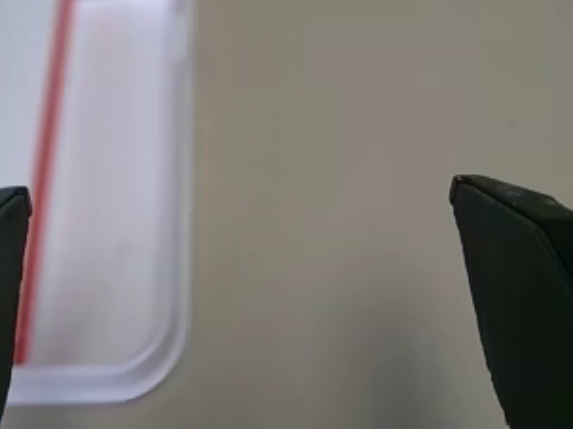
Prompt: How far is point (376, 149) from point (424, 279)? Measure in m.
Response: 0.038 m

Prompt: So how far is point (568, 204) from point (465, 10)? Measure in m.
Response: 0.068 m

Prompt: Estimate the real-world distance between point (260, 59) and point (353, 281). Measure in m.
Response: 0.074 m

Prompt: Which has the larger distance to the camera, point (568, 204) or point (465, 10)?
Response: Point (465, 10)

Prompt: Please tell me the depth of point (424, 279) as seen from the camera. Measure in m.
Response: 0.177 m

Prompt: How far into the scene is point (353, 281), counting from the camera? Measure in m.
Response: 0.177 m

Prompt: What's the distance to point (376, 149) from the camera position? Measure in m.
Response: 0.196 m

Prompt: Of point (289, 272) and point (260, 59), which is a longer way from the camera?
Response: Point (260, 59)

